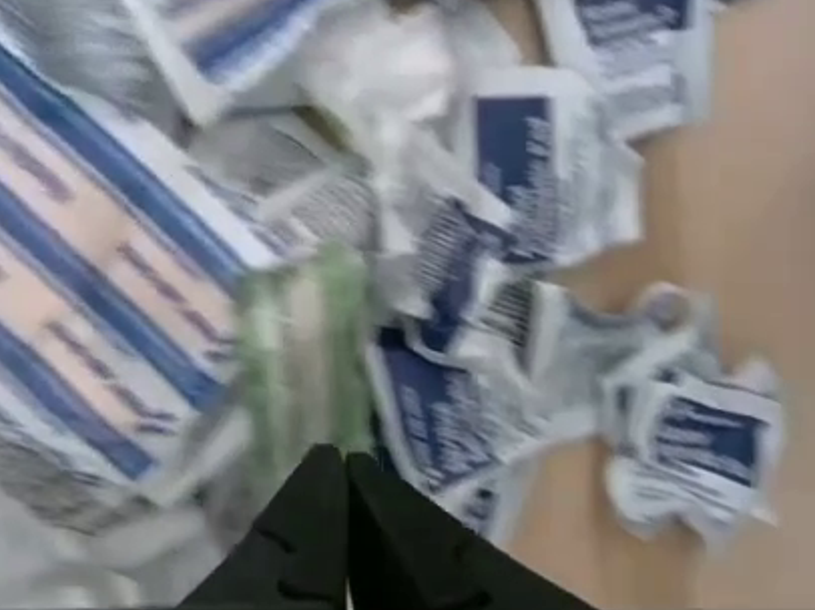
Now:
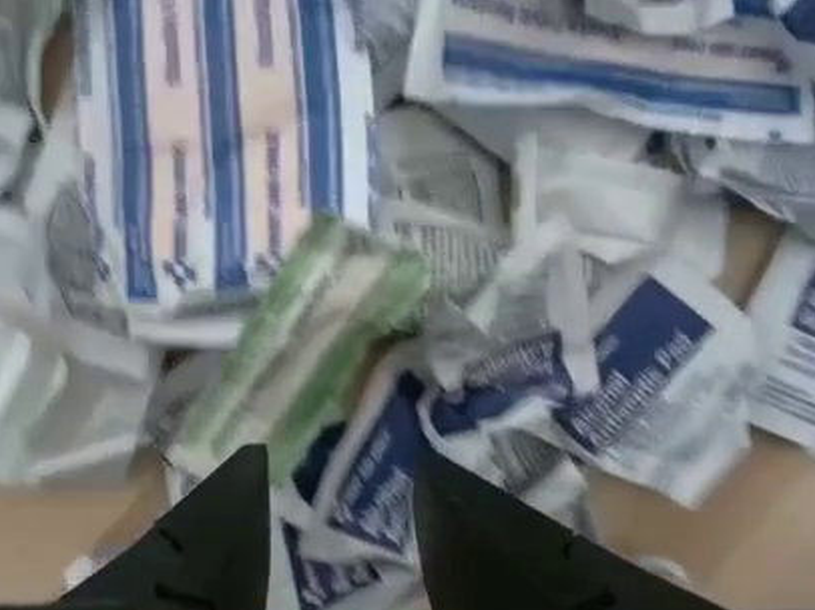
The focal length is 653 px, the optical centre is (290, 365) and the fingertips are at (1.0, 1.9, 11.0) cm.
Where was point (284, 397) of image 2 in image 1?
[321, 432]
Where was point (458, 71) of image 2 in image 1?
[219, 68]
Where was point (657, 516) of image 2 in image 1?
[624, 264]
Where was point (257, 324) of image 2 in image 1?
[258, 403]
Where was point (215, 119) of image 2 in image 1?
[62, 275]
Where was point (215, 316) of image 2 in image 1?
[212, 432]
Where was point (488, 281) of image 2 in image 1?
[379, 209]
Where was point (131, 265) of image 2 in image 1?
[109, 454]
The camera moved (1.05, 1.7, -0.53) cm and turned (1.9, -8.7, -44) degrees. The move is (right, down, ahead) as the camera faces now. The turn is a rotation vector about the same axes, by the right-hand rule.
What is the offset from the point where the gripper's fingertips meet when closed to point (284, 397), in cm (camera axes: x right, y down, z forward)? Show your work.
In image 1: (321, 432)
Lens distortion: small
Corrected for the turn = (321, 432) rotated by (-1.9, 8.7, 44) degrees = (348, 492)
Disparity in y = 492 - 397 = 95 px
Pixels from centre = 492 - 365 = 127 px
Depth = (focal length * move down - pixels from centre * move ahead) / disparity = (653 * 1.7 - 127 * (-0.53)) / 95 = (1110.1 - (-67.31)) / 95 = 1177.41 / 95 = 12.4 cm
Right of the camera = (x - centre x) * depth / focal length = (284 - 290) * 12.4 / 653 = -0.1 cm
Down from the camera = (y - centre y) * depth / focal length = (397 - 365) * 12.4 / 653 = 0.6 cm
From the fingertips = (right, down, depth) - fingertips = (-0.1, 0.6, 12.4) - (1.0, 1.9, 11.0) = (-1.1, -1.3, 1.4) cm
Between the fingers? no
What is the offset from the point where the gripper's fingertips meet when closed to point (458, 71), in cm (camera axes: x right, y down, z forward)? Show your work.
In image 1: (219, 68)
Lens distortion: small
Corrected for the turn = (219, 68) rotated by (-1.9, 8.7, 44) degrees = (529, 157)
Disparity in y = 157 - 71 = 86 px
Pixels from centre = 157 - 365 = -208 px
Depth = (focal length * move down - pixels from centre * move ahead) / disparity = (653 * 1.7 - (-208) * (-0.53)) / 86 = (1110.1 - 110.24) / 86 = 999.86 / 86 = 11.6 cm
Right of the camera = (x - centre x) * depth / focal length = (458 - 290) * 11.6 / 653 = 3.0 cm
Down from the camera = (y - centre y) * depth / focal length = (71 - 365) * 11.6 / 653 = -5.2 cm
From the fingertips = (right, down, depth) - fingertips = (3.0, -5.2, 11.6) - (1.0, 1.9, 11.0) = (2.0, -7.1, 0.6) cm
Between the fingers? no
